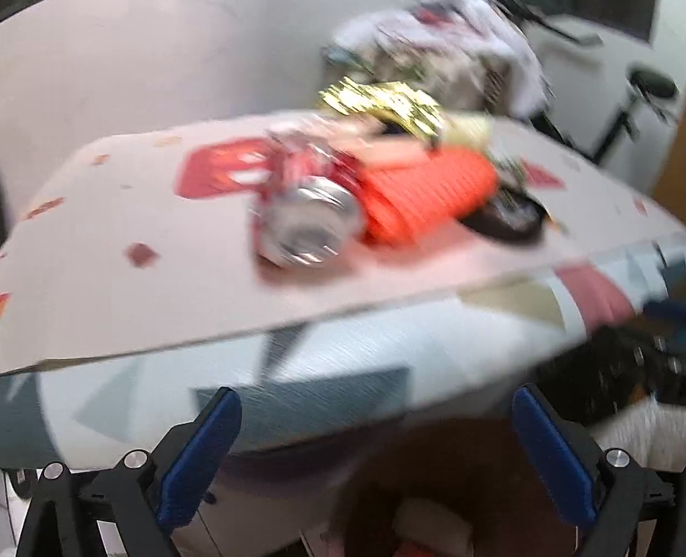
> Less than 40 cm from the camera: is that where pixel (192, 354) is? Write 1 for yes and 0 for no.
1
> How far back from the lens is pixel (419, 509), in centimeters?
40.7 cm
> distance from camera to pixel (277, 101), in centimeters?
117.7 cm
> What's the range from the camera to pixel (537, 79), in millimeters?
808 mm
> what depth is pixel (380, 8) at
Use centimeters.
108.1 cm
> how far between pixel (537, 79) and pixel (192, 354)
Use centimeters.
114.9 cm
